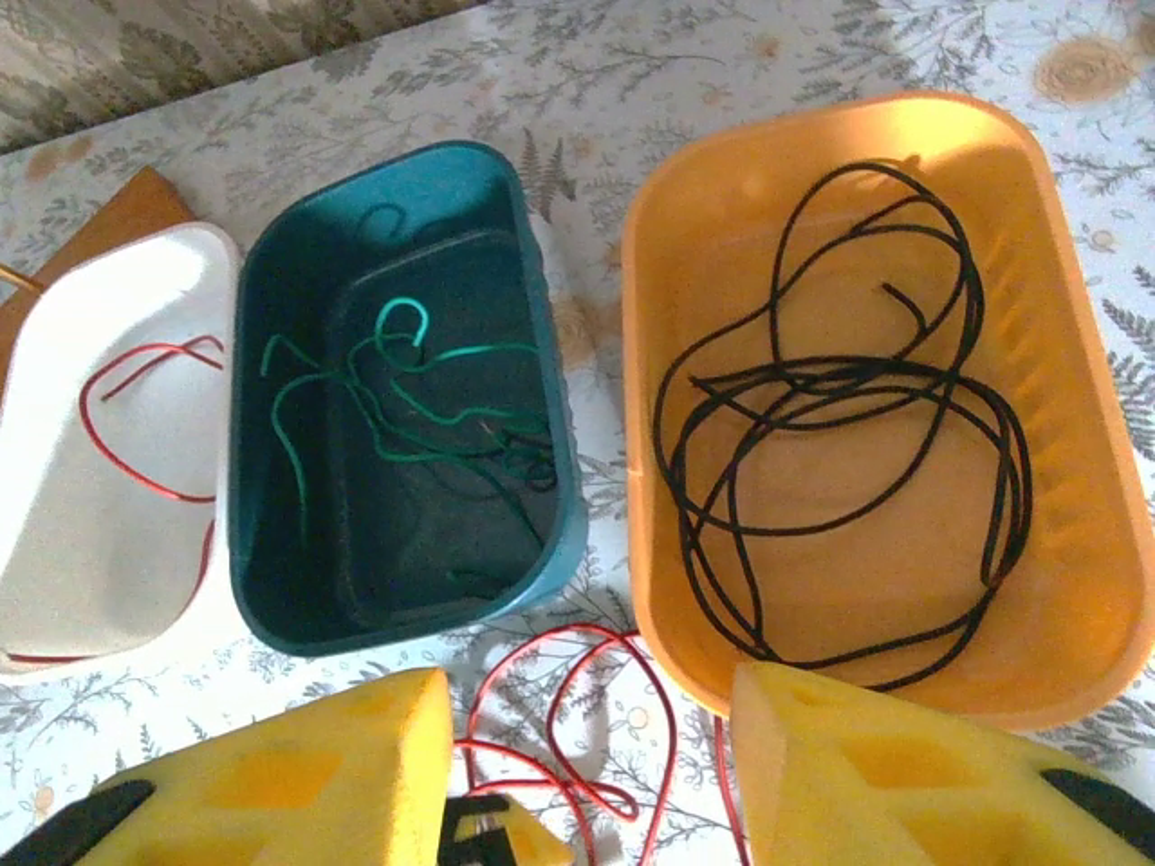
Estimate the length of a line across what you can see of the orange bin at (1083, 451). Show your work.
Physical size ≈ 16.4 cm
Edge pixels: (626, 422), (1119, 407)
Apparent size = √((1119 - 626)² + (422 - 407)²) = 493 px
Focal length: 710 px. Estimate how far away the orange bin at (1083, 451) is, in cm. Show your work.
Depth = focal length · physical size / apparent size = 710 · 16.4 / 493 = 23.6 cm
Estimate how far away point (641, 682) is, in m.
0.307
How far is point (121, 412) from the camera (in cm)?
45.6
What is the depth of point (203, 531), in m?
0.407
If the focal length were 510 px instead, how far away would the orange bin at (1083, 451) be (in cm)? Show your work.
Depth = focal length · physical size / apparent size = 510 · 16.4 / 493 = 17.0 cm
